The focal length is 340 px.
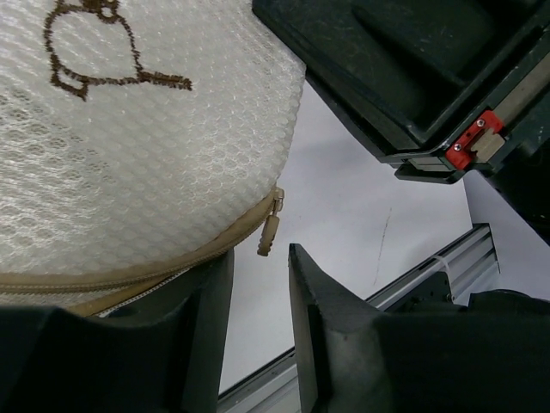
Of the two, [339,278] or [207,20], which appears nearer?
[207,20]

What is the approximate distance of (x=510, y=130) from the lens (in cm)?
9.9

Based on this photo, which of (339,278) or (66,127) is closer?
(66,127)

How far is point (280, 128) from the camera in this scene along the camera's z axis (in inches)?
4.77

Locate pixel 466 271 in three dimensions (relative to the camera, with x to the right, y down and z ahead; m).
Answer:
(0.299, 0.097, 0.518)

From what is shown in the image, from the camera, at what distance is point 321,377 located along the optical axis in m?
0.061

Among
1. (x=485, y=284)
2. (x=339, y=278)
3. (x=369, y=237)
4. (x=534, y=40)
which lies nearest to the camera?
(x=534, y=40)

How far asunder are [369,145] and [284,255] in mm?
179

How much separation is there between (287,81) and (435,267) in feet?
1.386

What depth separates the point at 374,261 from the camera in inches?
15.25

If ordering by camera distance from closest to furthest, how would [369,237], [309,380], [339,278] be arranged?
1. [309,380]
2. [339,278]
3. [369,237]

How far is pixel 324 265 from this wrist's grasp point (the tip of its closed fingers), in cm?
20.1

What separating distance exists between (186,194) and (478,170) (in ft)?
0.315

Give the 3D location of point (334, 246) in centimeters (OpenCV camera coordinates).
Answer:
(6.3, 3.9, 35.0)

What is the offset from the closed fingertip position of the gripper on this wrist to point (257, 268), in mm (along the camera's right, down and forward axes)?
(-8, 33, 140)

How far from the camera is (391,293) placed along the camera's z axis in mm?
394

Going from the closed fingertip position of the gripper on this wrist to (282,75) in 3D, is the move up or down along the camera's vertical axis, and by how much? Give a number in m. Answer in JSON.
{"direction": "up", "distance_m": 0.066}

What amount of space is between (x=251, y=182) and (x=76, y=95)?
5.6cm

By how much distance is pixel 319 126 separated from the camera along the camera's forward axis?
351 mm

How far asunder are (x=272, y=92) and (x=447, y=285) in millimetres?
443

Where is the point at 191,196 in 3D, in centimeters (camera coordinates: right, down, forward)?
(-2.5, -0.4, 10.4)

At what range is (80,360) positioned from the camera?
0.042 m

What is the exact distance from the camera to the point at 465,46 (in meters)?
0.116

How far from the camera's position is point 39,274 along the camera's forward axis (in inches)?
3.40

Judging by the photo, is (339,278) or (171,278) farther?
(339,278)

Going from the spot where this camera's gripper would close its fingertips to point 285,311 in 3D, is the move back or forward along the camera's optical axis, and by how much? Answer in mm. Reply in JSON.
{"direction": "forward", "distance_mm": 155}

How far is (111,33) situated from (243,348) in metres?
0.247
